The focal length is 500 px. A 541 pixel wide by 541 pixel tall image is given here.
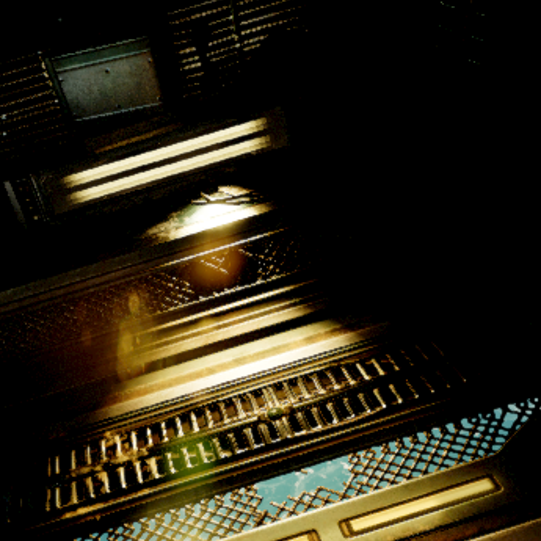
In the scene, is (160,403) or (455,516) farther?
(160,403)

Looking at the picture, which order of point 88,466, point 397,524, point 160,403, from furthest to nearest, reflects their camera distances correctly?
point 160,403 → point 88,466 → point 397,524

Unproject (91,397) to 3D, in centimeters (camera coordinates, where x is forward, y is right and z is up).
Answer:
(268, -102, -73)

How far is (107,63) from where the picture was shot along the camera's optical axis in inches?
130

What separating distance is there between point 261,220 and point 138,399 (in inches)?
52.0

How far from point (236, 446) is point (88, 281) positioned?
54.8 inches

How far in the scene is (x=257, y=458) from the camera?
2.22 m

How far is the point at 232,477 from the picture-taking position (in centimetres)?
217

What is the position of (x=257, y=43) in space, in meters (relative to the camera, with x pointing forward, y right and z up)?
(4.56, -0.15, 1.83)

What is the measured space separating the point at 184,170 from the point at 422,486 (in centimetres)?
250

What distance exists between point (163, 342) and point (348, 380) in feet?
3.67

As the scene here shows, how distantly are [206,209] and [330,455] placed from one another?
1.76m

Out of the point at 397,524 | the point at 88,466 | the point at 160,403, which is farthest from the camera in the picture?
the point at 160,403

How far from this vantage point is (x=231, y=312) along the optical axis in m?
3.06

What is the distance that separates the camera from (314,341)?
2865mm

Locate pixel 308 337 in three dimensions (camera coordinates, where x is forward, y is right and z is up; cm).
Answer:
(289, 20, -40)

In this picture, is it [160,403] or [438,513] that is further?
[160,403]

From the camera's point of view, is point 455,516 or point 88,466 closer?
point 455,516

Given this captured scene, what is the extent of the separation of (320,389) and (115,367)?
1.22 m

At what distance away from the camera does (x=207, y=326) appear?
302cm

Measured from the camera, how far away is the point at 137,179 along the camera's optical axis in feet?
11.4

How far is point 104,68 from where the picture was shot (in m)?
3.32

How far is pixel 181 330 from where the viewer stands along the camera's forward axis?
299 cm
